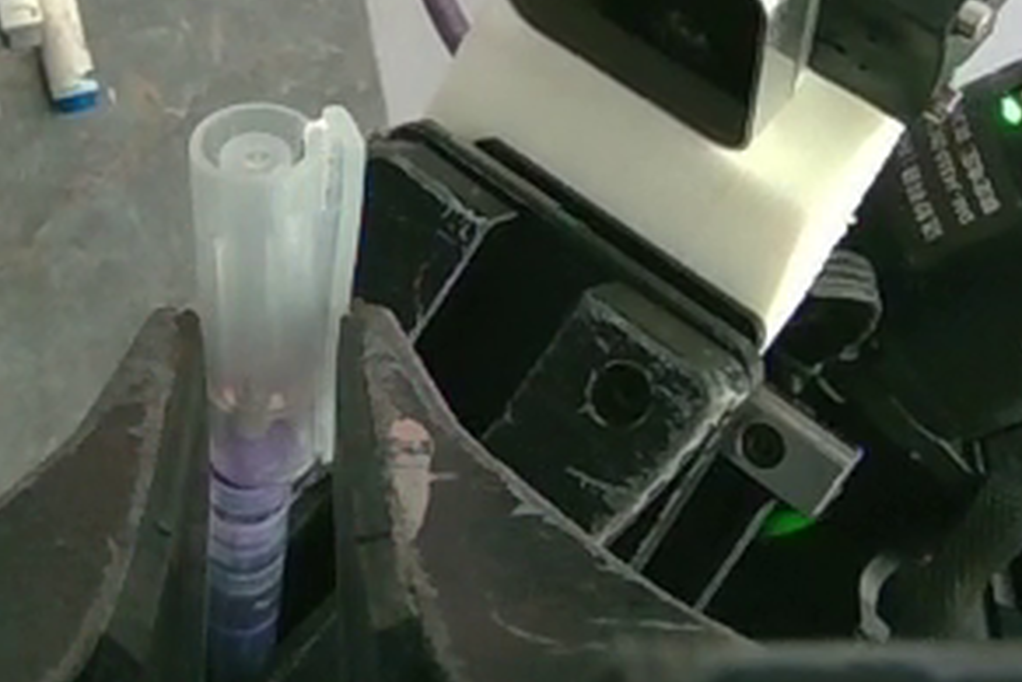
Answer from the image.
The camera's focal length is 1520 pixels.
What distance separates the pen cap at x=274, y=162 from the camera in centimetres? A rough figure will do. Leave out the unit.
14
